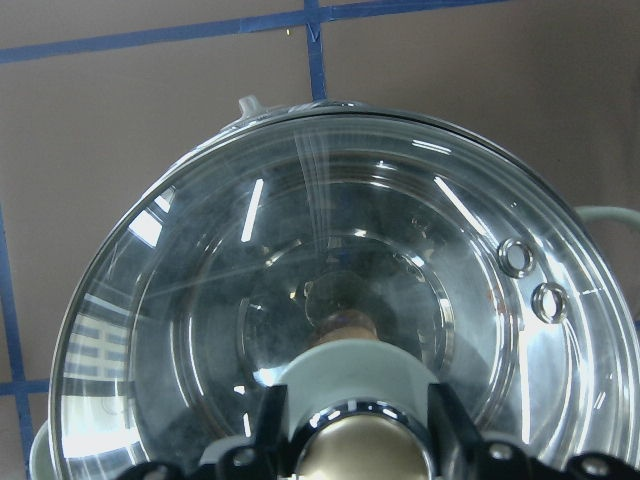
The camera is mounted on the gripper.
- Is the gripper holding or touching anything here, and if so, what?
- It appears to be holding a glass lid by its knob.
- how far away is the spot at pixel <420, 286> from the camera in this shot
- About 10.3 in.
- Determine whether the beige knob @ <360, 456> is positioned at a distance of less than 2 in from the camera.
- No.
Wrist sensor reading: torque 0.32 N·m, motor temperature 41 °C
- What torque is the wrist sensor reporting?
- 0.32 N·m
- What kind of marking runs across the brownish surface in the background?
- Blue tape-like lines
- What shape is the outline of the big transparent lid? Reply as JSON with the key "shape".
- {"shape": "round"}
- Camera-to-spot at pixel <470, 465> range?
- About 4.2 in.
